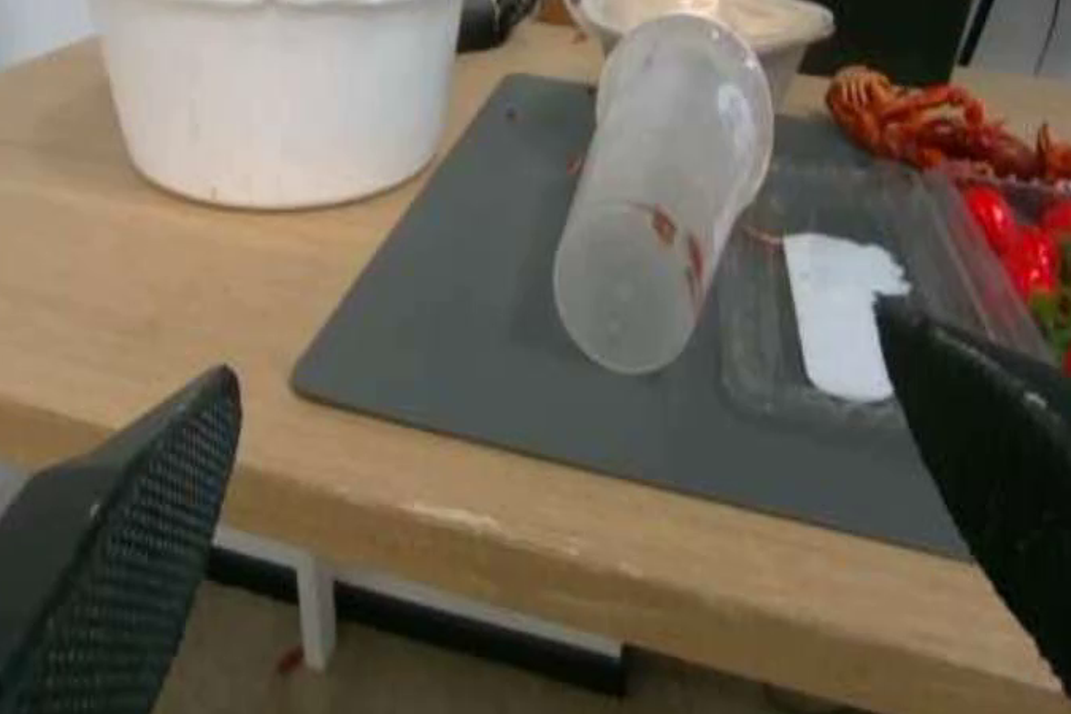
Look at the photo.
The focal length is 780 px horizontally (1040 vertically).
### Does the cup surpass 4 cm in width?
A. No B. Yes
B

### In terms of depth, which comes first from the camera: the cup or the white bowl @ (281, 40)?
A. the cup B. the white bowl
A

